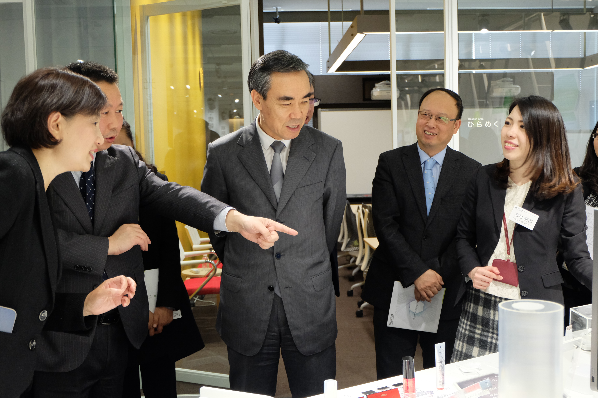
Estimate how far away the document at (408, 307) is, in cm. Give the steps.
Opposite edges: (390, 303), (441, 311)
Physical size ≈ 20.0 cm
Size in pixels = √((441 - 390)² + (311 - 303)²) = 52 px
Focal length ≈ 700 px
Distance = focal length · physical size / size in pixels = 700 · 20.0 / 52 = 269.2 cm
